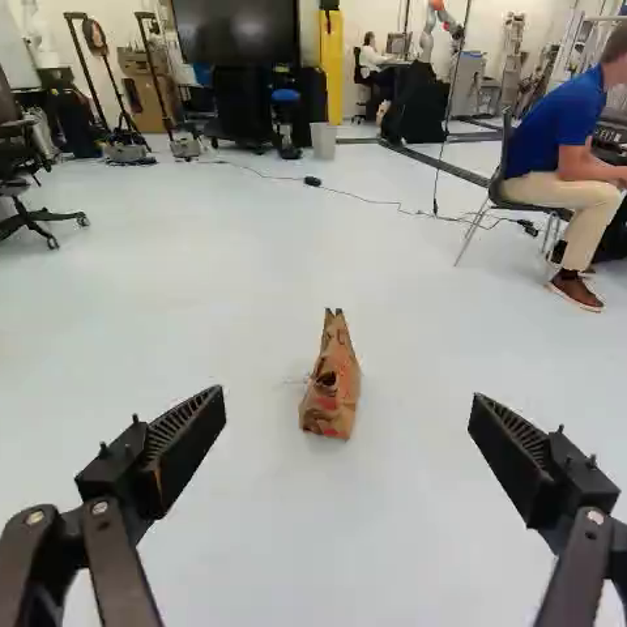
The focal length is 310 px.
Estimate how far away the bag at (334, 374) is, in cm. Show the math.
Real span: about 39.9 cm
Opposite edges: (322, 434), (346, 321)
Span in pixels = sqrt((346 - 322)^2 + (434 - 321)^2) = 116 px
Distance = focal length * real span / span in pixels = 310 * 39.9 / 116 = 106.6 cm
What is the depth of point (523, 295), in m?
1.803
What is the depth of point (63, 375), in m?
1.278
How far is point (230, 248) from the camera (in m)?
2.181
